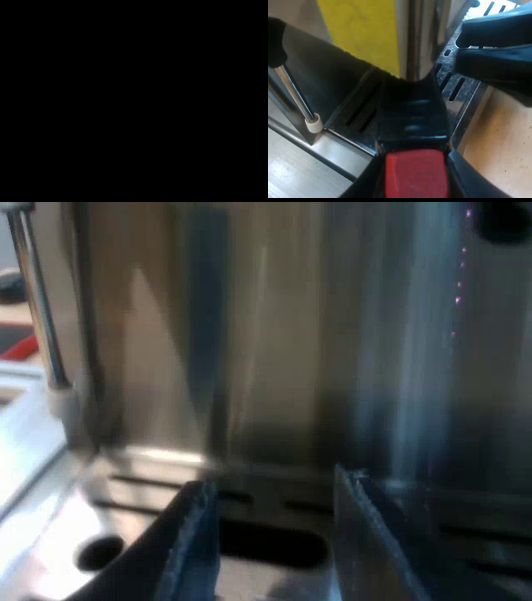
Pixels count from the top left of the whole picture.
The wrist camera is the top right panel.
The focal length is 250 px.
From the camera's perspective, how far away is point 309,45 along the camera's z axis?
180 millimetres

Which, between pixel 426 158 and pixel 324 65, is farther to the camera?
pixel 324 65

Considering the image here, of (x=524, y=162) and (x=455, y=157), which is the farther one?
(x=524, y=162)

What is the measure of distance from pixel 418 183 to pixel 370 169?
2.3 centimetres

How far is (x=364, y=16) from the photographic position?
0.065 metres

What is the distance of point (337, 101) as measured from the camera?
9.91 inches

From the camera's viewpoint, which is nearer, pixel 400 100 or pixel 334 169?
pixel 400 100

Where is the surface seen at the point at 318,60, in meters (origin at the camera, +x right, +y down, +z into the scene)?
(-0.066, -0.036, 0.198)

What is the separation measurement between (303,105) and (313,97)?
0.061 feet

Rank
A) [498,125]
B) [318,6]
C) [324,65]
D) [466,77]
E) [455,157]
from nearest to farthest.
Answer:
[318,6] → [455,157] → [324,65] → [466,77] → [498,125]

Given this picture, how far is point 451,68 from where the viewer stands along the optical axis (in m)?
0.289

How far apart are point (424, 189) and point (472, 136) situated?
0.244 meters

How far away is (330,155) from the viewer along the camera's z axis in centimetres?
24.0

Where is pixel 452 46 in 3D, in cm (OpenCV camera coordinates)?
(6.0, -7.2, 30.6)

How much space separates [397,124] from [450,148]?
35mm

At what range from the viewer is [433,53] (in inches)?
2.99

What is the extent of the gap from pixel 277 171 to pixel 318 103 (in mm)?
76

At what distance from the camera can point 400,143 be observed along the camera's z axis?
8.0 centimetres

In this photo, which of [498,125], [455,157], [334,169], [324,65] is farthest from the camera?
[498,125]

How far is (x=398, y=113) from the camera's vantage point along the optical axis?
3.32 inches

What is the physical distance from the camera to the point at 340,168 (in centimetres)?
23.5

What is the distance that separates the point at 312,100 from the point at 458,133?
14.0 cm

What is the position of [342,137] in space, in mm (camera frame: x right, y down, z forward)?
(-59, 32, 245)
